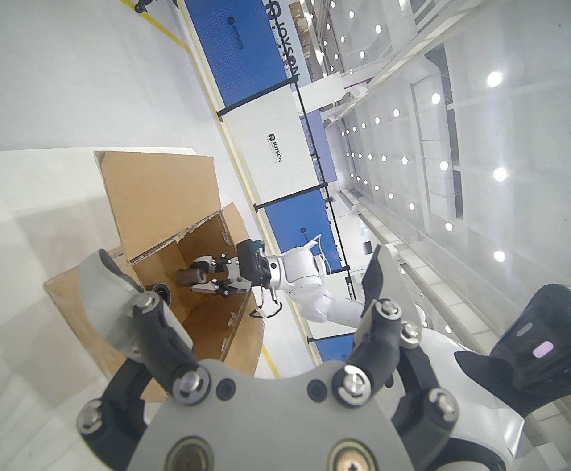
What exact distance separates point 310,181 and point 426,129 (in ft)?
13.81

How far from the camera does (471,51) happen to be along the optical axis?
3487 millimetres

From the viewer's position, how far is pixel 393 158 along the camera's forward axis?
6.45m

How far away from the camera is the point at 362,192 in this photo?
7.94 m

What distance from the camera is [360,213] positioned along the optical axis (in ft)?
24.12

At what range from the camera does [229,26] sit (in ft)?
7.99

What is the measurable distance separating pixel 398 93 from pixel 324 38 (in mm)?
2931

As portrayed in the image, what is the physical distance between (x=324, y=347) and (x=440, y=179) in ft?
15.76

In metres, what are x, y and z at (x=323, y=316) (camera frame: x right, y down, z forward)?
(0.132, 0.203, 0.562)

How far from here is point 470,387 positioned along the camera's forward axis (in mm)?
368

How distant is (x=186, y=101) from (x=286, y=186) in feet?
5.19

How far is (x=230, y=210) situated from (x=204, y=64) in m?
3.09

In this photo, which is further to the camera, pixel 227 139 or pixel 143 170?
pixel 227 139

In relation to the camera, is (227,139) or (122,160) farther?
(227,139)

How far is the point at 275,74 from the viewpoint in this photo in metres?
2.59

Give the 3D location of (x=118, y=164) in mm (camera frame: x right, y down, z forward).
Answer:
(-166, -80, 222)

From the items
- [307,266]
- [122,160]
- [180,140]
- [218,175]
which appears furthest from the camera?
[218,175]

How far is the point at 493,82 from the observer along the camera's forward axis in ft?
10.87

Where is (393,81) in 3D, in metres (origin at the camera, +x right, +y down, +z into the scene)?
(3.247, -4.270, 5.519)

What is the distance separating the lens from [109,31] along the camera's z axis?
1310 millimetres

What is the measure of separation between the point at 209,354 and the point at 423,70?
6.80m

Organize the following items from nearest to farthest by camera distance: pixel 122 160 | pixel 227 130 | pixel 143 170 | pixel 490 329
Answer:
pixel 122 160 < pixel 143 170 < pixel 227 130 < pixel 490 329
